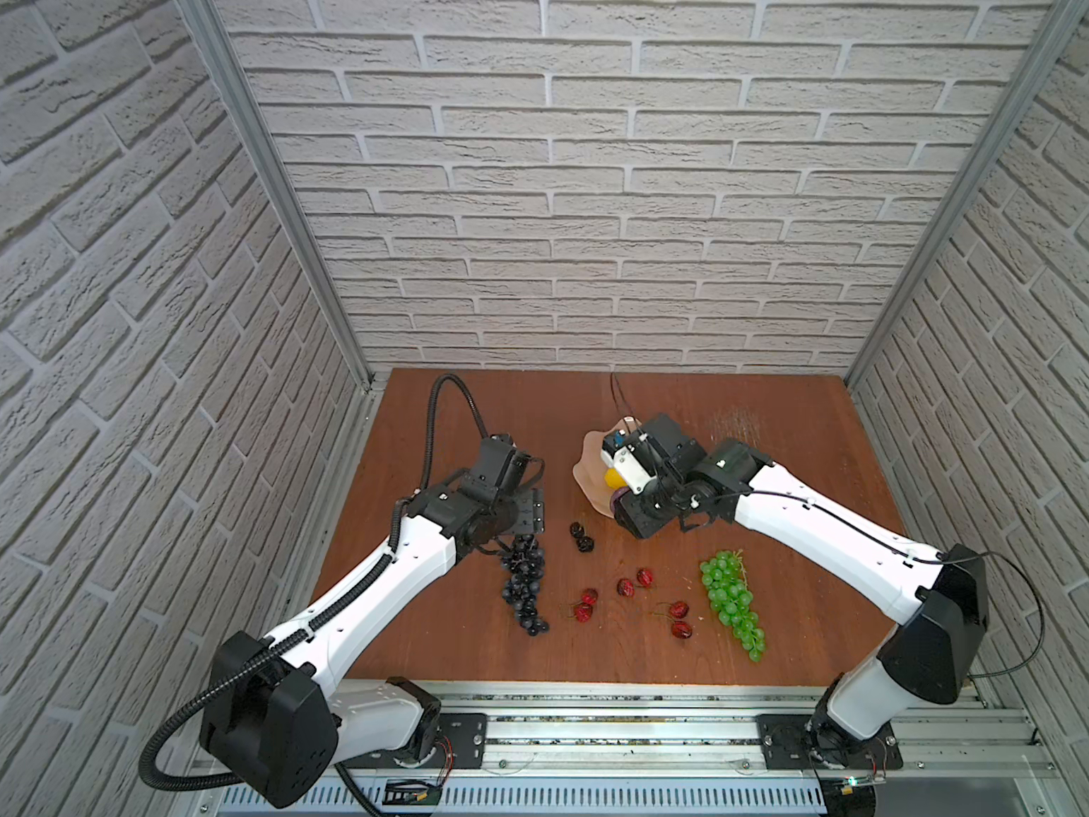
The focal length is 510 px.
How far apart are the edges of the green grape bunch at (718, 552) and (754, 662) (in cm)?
18.1
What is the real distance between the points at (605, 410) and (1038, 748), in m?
0.923
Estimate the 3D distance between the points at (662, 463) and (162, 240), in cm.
70.0
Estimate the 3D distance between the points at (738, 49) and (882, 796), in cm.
110.3
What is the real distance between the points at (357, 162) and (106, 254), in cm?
43.9
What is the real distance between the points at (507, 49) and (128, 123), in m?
0.498
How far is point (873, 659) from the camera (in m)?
0.536
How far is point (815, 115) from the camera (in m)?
0.839
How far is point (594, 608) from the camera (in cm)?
88.0
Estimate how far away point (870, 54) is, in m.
0.775
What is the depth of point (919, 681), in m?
0.479
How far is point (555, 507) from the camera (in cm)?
104.2
